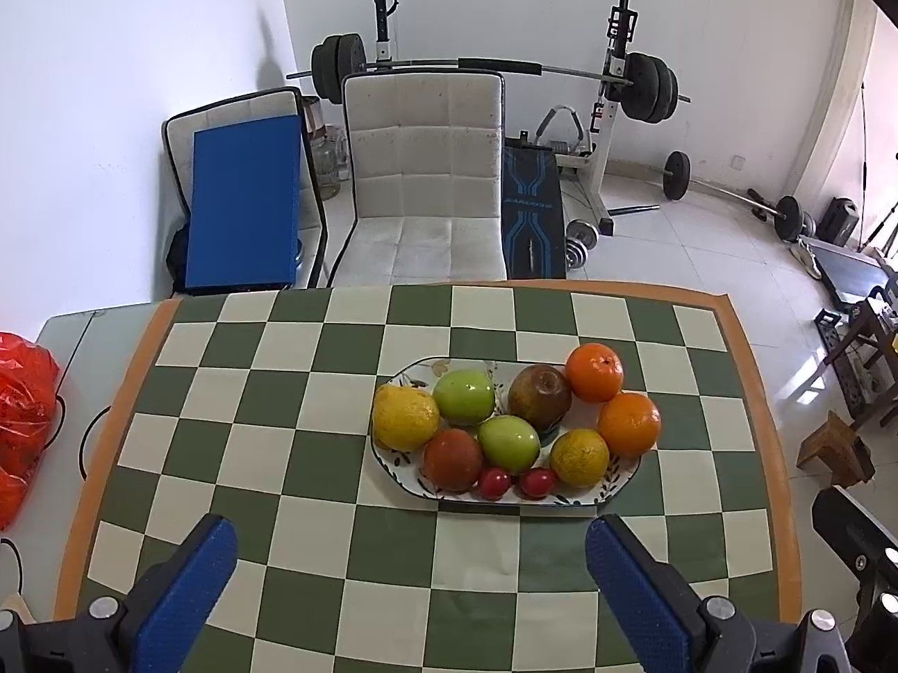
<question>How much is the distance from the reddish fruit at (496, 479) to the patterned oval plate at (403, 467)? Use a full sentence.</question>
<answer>A straight line from the reddish fruit at (496, 479) to the patterned oval plate at (403, 467) would be 92 millimeters long.</answer>
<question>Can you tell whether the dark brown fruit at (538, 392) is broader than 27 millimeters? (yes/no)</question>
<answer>yes</answer>
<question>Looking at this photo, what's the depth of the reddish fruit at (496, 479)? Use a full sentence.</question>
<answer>The reddish fruit at (496, 479) sits 365 millimeters from the camera.</answer>
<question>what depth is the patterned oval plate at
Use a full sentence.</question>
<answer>Relative to the camera, the patterned oval plate sits at a depth of 407 millimeters.</answer>
